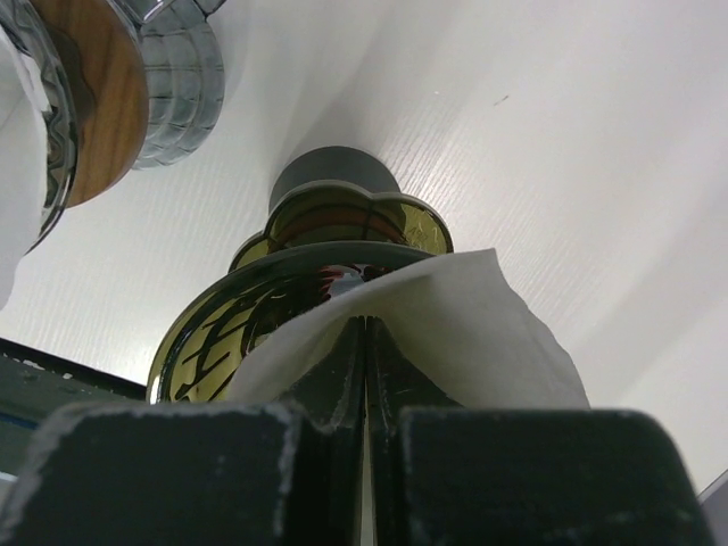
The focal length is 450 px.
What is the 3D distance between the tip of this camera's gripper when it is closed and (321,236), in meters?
0.037

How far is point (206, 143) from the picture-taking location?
0.282 m

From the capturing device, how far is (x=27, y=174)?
11.2cm

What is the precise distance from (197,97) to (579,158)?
24.8cm

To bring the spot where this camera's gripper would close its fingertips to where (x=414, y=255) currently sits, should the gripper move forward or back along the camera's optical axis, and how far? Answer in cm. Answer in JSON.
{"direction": "back", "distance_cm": 2.6}

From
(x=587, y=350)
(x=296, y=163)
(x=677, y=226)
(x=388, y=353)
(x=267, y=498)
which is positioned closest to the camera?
(x=267, y=498)

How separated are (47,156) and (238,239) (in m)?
0.200

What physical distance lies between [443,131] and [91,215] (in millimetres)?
240

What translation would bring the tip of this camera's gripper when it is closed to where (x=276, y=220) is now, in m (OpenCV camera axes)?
(-0.033, -0.038, 0.016)

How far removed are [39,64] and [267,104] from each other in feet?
0.582

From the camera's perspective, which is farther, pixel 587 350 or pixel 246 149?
pixel 587 350

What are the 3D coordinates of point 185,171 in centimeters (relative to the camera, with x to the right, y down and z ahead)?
(-11.9, -6.8, 28.8)

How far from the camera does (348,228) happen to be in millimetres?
163

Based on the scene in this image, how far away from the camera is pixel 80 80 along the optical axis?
6.63 inches

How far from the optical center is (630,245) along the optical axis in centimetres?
33.7

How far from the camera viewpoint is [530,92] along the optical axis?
0.285 m

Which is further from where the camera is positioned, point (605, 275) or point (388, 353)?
point (605, 275)

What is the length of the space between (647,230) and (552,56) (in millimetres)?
152

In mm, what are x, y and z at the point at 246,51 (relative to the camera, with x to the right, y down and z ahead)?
(-73, -133, 262)

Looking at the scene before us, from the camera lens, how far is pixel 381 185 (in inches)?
10.83

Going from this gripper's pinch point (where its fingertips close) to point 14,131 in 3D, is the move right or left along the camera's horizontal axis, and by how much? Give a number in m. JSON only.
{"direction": "left", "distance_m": 0.086}

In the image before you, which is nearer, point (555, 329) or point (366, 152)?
point (366, 152)

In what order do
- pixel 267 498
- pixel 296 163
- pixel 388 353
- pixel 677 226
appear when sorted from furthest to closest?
pixel 677 226
pixel 296 163
pixel 388 353
pixel 267 498

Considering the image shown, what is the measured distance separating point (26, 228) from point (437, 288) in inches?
4.43

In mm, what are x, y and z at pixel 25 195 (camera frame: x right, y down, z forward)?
(-90, -21, 115)

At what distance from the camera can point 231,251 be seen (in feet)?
1.028

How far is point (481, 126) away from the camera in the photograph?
0.292 m
